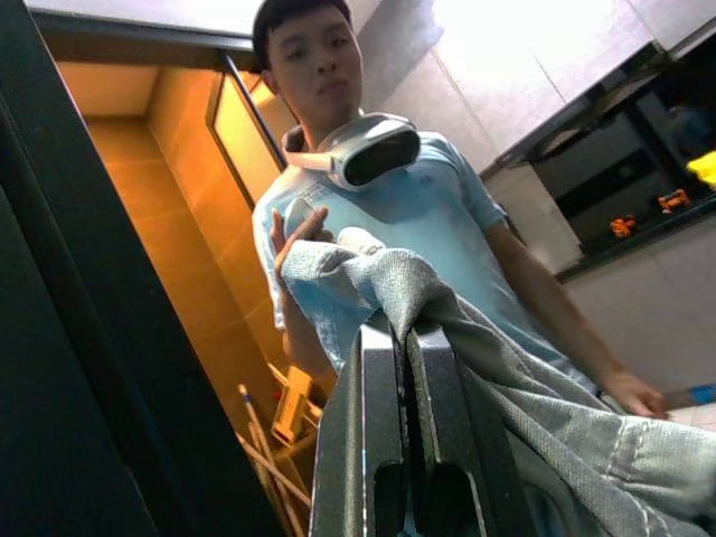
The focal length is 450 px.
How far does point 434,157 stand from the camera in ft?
2.560

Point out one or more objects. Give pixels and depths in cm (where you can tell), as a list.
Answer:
- dark doorframe (68, 280)
- pale blue garment (370, 280): 11.0 cm

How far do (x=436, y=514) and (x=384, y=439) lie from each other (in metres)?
0.014

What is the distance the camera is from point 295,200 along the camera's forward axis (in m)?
0.728

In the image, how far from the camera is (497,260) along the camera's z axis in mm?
857

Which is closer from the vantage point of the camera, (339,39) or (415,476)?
(415,476)

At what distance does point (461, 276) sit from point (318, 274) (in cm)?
60.4

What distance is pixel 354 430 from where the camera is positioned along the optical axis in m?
0.072

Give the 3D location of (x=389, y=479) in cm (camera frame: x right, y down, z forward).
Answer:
(0.5, 3.3, 6.8)

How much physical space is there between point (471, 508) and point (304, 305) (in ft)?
0.290

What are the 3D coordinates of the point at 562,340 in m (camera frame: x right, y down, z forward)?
(0.366, 0.140, 0.800)

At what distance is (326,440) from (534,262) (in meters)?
0.855

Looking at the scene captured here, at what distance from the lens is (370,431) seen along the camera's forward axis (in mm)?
70

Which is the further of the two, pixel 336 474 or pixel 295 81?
pixel 295 81

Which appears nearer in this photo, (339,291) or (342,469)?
(342,469)

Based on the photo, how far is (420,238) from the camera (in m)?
0.713

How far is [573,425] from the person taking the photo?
107 millimetres

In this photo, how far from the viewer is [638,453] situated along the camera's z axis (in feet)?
0.341
